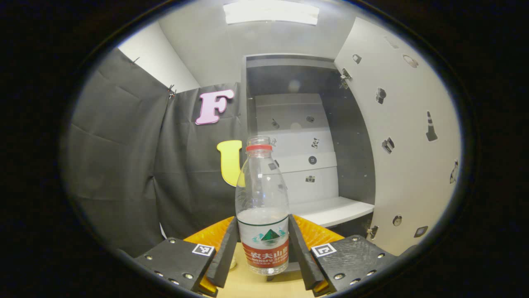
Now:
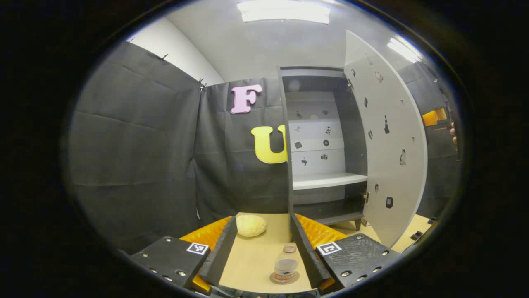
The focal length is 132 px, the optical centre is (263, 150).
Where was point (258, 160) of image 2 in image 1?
[225, 182]
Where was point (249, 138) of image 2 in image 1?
[214, 154]
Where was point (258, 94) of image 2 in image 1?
[229, 101]
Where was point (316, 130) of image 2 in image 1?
[298, 143]
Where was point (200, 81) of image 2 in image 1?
[170, 87]
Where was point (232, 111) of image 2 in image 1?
[197, 121]
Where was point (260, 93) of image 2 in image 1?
[232, 100]
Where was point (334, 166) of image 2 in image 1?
[324, 191]
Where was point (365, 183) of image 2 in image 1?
[370, 215]
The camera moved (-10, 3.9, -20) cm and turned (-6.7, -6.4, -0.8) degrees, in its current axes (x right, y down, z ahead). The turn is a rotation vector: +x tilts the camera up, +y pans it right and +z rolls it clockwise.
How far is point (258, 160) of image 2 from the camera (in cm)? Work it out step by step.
In image 1: (225, 182)
Lens distortion: too large to triangulate
Estimated depth ~ 89.4 cm
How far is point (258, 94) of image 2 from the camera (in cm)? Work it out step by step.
In image 1: (229, 101)
Lens distortion: too large to triangulate
Estimated depth ~ 103.9 cm
